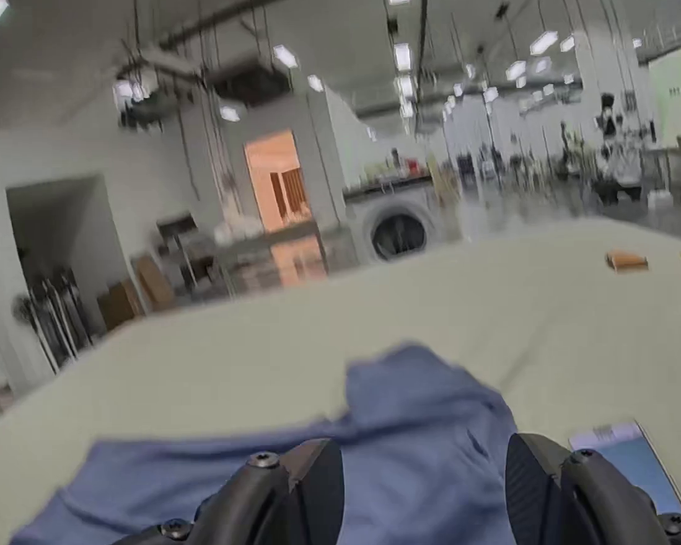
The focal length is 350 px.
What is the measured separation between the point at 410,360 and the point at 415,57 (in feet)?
27.654

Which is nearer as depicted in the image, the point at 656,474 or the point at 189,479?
the point at 656,474

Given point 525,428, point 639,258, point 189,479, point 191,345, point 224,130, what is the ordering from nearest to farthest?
point 525,428 → point 189,479 → point 639,258 → point 191,345 → point 224,130

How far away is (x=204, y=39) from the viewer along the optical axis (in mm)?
6113

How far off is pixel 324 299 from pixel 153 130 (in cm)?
727.7

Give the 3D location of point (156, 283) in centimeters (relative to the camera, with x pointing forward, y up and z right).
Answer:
(564.1, -14.7, -318.4)

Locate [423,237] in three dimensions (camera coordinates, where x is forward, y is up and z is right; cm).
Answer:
(224.8, 23.0, 53.6)

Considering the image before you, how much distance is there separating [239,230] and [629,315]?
8.195 feet

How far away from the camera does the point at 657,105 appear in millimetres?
3399

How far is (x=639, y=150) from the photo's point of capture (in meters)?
3.465

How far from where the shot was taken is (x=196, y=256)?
257.74 inches

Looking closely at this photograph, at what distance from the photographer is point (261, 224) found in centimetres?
261.9

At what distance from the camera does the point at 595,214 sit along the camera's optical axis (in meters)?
3.527

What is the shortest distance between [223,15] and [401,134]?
4762 millimetres

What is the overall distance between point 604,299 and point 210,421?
67.7cm

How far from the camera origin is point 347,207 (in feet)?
7.360

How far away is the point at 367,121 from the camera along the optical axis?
7.744 meters

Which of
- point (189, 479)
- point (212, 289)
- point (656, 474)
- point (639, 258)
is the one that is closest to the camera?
point (656, 474)

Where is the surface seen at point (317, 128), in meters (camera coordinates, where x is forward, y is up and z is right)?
(6.915, 2.918, -0.569)

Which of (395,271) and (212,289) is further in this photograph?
(212,289)

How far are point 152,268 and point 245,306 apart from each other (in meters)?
5.395

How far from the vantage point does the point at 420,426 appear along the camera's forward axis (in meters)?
0.348
